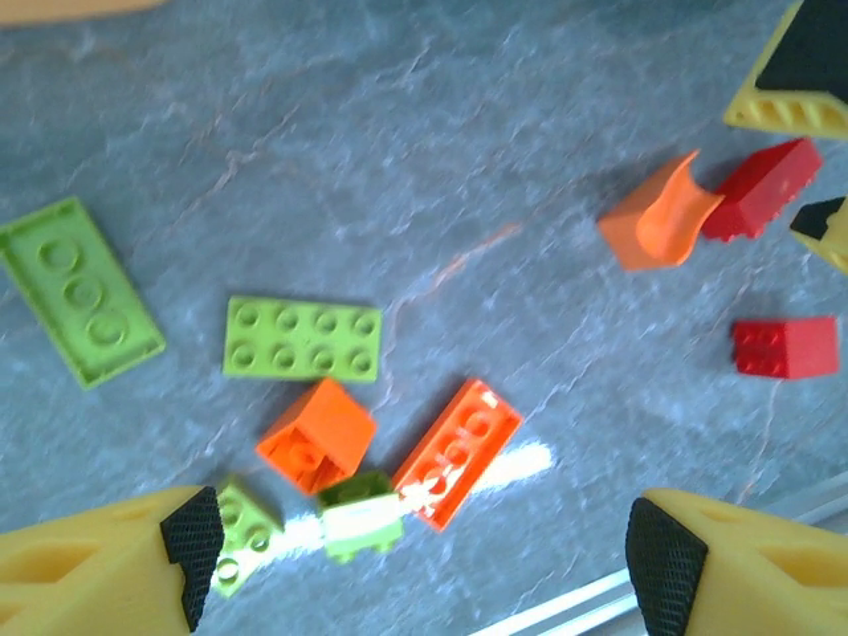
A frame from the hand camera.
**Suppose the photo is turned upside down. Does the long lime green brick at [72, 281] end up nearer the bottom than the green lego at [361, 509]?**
Yes.

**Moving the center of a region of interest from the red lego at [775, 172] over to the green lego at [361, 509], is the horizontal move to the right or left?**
Left.

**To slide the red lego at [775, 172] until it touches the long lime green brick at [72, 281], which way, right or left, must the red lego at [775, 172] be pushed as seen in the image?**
Left.

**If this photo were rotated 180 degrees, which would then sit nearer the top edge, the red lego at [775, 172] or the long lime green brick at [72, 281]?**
The long lime green brick.

